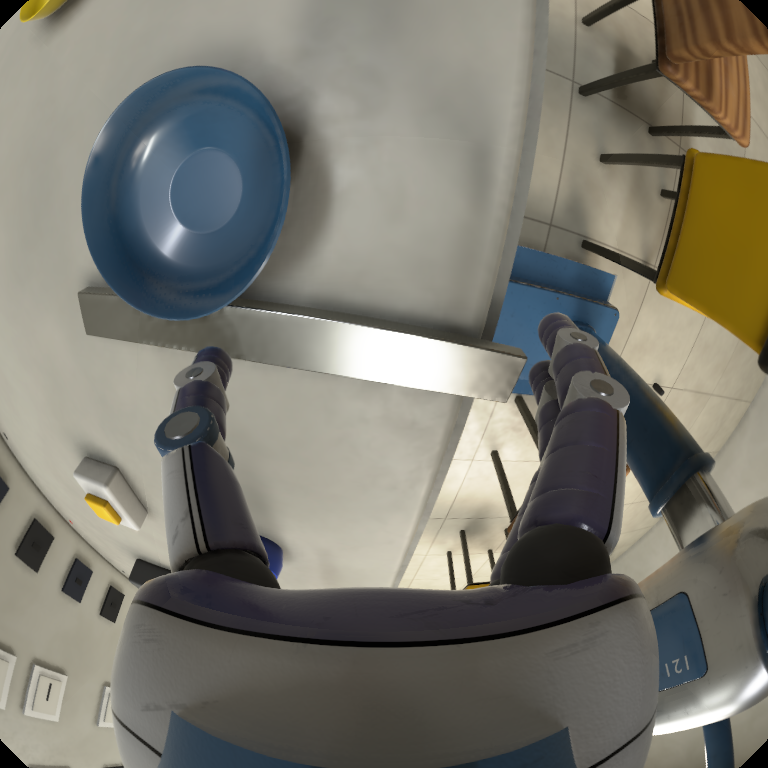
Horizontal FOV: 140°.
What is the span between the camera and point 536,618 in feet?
0.085

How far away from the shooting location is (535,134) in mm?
182

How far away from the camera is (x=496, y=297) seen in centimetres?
27.0

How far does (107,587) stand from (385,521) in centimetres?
132.9

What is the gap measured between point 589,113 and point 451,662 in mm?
1388

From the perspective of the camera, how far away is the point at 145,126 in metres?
0.122

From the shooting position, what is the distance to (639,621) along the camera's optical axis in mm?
21

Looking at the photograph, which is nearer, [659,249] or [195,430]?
[195,430]

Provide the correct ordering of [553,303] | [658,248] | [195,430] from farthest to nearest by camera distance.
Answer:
[658,248] → [553,303] → [195,430]

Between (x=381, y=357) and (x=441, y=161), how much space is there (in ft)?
0.510

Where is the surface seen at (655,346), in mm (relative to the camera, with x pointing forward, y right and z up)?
(1188, 1392, 192)

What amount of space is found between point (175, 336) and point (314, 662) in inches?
11.21

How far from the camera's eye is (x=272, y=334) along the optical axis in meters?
0.235

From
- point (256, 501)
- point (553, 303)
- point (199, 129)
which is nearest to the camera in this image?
point (199, 129)

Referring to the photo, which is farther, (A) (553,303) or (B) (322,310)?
(A) (553,303)

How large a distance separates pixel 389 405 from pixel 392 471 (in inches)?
3.84

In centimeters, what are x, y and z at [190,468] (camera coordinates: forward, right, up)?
(6.4, -4.6, -2.0)

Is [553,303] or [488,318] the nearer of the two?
[488,318]

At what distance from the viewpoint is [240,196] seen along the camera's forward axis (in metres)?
0.183

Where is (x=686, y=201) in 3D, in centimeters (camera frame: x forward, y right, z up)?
(42.7, 75.6, 45.6)

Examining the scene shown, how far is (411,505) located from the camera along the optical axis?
39.4 cm

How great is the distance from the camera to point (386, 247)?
0.215 m

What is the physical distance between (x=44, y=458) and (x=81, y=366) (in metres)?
0.464
